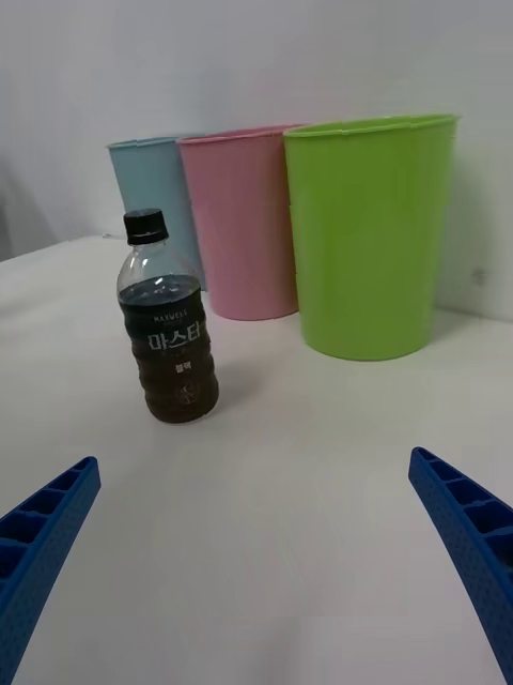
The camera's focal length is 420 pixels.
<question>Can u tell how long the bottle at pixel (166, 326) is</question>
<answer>0.179 meters.</answer>
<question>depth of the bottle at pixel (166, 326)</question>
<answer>0.327 meters.</answer>
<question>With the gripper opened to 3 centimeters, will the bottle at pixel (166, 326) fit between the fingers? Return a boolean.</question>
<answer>False</answer>
